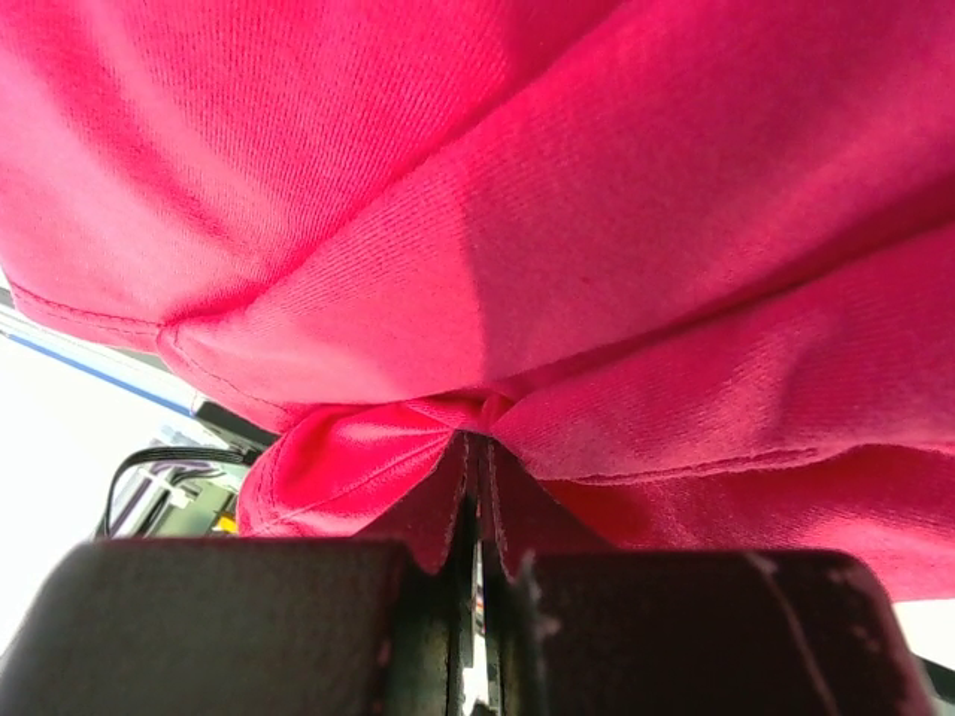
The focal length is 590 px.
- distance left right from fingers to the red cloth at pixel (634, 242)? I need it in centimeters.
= 2.5 to the right
